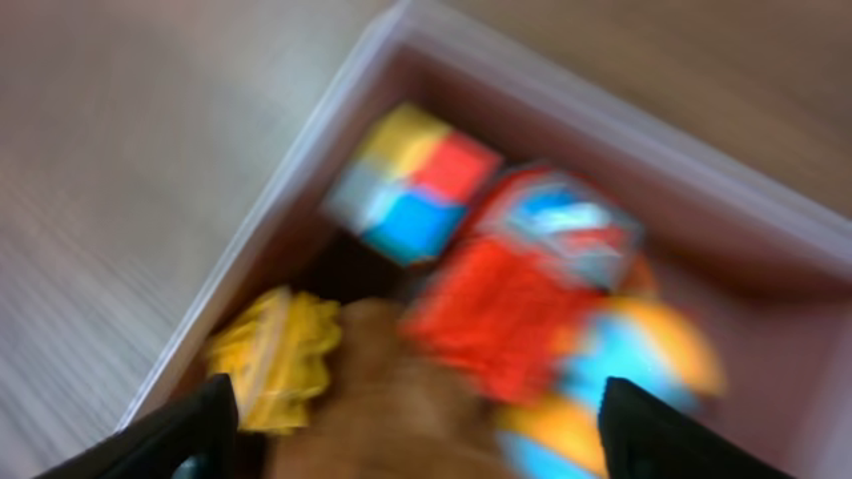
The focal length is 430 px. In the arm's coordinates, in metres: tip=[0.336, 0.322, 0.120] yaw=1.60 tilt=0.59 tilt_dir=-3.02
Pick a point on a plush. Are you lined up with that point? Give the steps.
Plush: at (401, 423)
Where the gripper would land: (431, 365)
Gap right in the picture ≈ -0.010 m
Gap up in the picture ≈ -0.019 m
Picture right, in the arm's axes = (cos(yaw), sin(yaw)) = (cos(1.60), sin(1.60)) = (-0.029, 1.000)
Picture up, in the arm's axes = (-sin(yaw), cos(yaw)) = (-1.000, -0.029)
Move = gap right · picture right + gap up · picture up = -0.010 · (-0.029, 1.000) + (-0.019) · (-1.000, -0.029) = (0.019, -0.009) m
New position = tip + move = (0.336, 0.322) + (0.019, -0.009) = (0.355, 0.313) m
Length of the move = √(0.019² + (-0.009)²) = 0.021 m
Lined up (within 0.02 m)? 0.021 ≥ 0.02, so no
